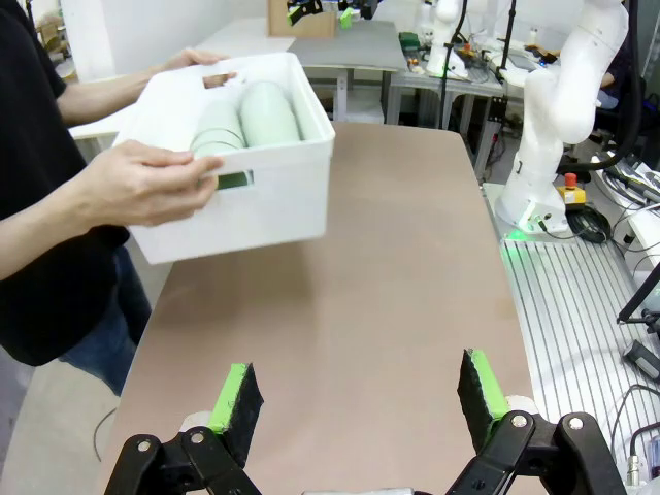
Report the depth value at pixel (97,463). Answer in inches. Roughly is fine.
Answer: 45 inches.
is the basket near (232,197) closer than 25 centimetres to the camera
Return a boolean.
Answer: False
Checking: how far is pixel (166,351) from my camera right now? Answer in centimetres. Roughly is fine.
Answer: 52 centimetres.
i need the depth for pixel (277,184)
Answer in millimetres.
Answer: 393 millimetres.
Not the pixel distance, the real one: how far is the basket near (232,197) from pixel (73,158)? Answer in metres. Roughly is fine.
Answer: 0.37 metres.
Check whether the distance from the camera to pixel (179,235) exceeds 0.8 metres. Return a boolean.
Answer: False
